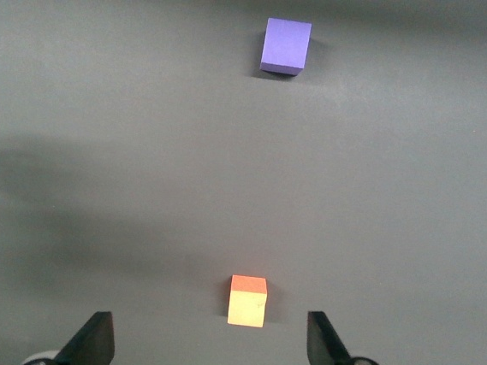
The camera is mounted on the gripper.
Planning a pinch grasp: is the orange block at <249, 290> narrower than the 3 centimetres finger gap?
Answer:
no
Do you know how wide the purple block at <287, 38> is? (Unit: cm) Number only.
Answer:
6.0
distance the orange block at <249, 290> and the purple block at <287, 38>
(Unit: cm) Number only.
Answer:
38.8
